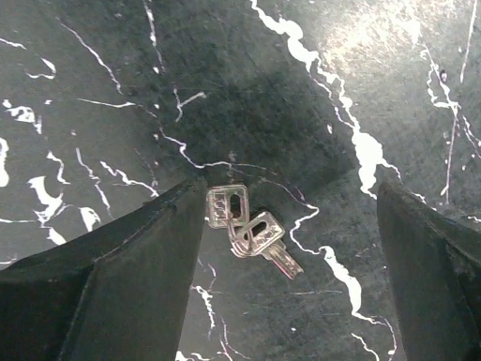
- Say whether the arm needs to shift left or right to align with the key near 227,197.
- It's left for the key near 227,197.
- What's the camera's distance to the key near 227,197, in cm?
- Looks like 16.0 cm.
